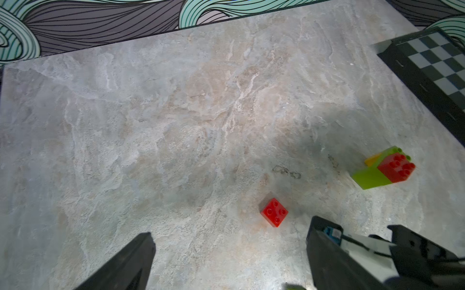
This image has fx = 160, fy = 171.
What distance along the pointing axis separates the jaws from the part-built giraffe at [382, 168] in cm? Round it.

16 cm or so.

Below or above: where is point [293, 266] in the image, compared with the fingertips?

Point [293, 266] appears below the fingertips in the image.

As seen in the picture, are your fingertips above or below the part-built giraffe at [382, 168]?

In the picture, the fingertips are below the part-built giraffe at [382, 168].

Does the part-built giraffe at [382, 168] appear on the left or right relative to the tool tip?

Easy: right.

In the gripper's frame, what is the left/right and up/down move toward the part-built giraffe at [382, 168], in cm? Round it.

Shift 25 cm right and 6 cm down.

